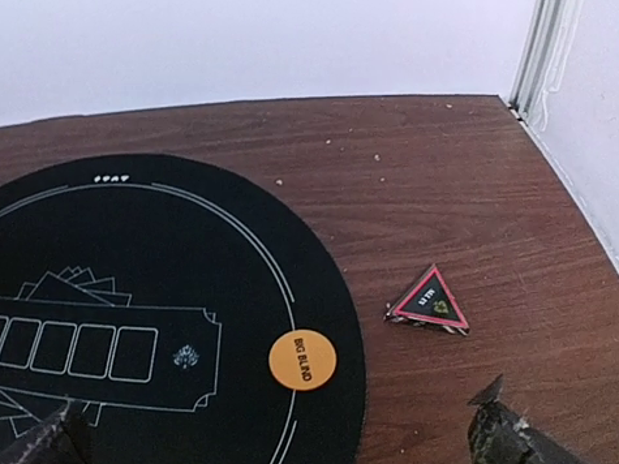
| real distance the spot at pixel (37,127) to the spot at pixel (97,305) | 33.1 cm |
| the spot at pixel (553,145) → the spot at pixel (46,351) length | 66.1 cm |
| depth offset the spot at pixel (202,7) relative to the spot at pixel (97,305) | 12.1 cm |
